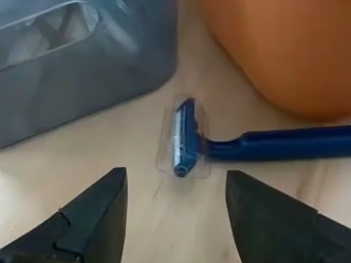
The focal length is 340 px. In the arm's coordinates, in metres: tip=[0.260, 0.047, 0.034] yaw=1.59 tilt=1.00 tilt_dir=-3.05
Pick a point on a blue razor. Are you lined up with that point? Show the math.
Blue razor: at (312, 139)
Going straight down, the gripper lands at: (182, 224)
Gap right in the picture ~ 0.056 m
Gap up in the picture ~ 0.028 m
Picture right, in the arm's axes = (cos(yaw), sin(yaw)) = (cos(1.59), sin(1.59)) = (-0.019, 1.000)
Picture up, in the arm's axes = (-sin(yaw), cos(yaw)) = (-1.000, -0.019)
Move = gap right * picture right + gap up * picture up = 0.056 * (-0.019, 1.000) + 0.028 * (-1.000, -0.019) = (-0.029, 0.055) m
Target = tip + move = (0.260, 0.047) + (-0.029, 0.055) = (0.231, 0.102) m
Distance to move = sqrt((-0.029)**2 + 0.055**2) = 0.062 m
Lined up (within 0.02 m)? 0.062 >= 0.02, so no
